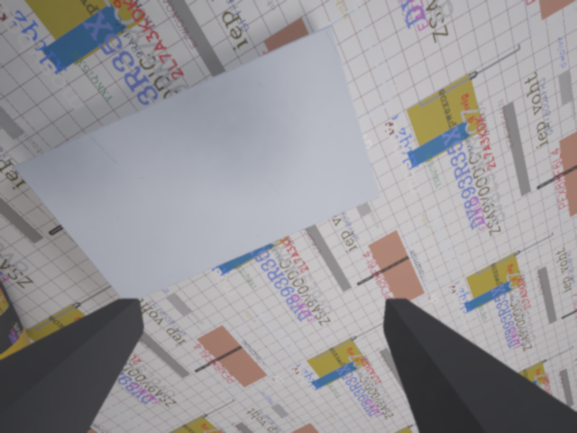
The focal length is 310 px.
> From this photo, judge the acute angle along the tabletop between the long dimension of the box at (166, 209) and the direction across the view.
22 deg
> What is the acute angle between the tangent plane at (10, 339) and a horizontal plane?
82 deg
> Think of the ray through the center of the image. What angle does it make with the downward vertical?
25 deg
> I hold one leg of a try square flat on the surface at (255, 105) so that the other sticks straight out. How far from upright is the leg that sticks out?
0 deg
